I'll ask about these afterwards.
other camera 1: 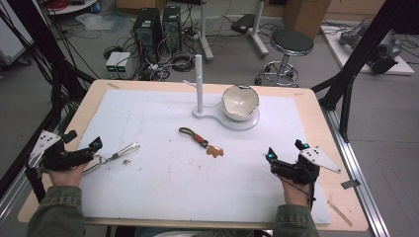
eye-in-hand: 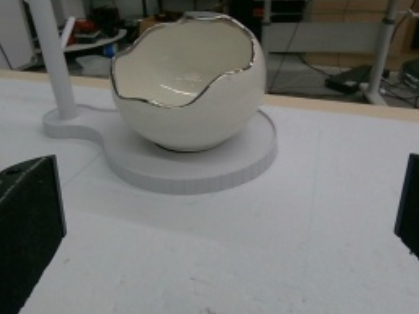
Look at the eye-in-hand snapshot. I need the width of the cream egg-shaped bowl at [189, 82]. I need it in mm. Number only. 123
